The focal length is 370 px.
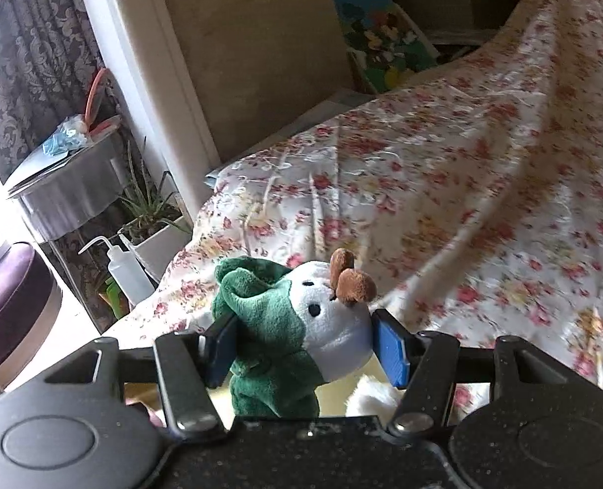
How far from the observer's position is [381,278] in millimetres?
399

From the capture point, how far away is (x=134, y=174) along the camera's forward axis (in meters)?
0.91

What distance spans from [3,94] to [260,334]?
43.62 inches

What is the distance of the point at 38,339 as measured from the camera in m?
0.74

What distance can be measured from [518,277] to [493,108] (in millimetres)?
275

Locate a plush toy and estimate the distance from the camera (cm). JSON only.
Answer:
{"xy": [299, 331], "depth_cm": 12.9}

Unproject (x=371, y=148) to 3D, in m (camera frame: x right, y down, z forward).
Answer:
(0.092, -0.128, 0.474)

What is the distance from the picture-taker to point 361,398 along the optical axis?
10.11 inches

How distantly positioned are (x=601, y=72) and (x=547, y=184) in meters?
0.36

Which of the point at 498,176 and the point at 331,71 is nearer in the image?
the point at 498,176

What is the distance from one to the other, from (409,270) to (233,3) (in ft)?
1.60

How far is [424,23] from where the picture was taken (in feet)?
3.25

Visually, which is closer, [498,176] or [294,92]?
[498,176]

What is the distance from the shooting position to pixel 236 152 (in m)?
0.60

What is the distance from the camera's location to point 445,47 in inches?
33.85

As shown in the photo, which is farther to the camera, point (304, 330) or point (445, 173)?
point (445, 173)

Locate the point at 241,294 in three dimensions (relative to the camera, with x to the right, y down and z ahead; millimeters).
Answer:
(-23, 20, 144)

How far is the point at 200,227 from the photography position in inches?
19.75
